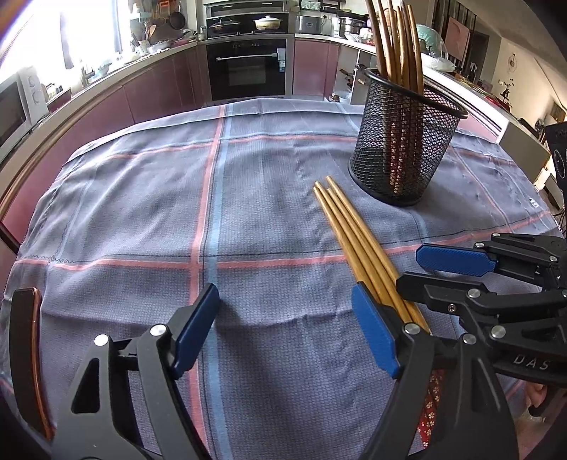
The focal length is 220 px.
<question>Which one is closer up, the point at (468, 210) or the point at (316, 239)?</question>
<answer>The point at (316, 239).</answer>
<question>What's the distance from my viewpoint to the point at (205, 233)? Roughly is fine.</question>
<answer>6 inches.</answer>
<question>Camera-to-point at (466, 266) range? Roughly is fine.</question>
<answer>4 inches.</answer>
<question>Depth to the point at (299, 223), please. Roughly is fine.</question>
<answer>6 inches.</answer>
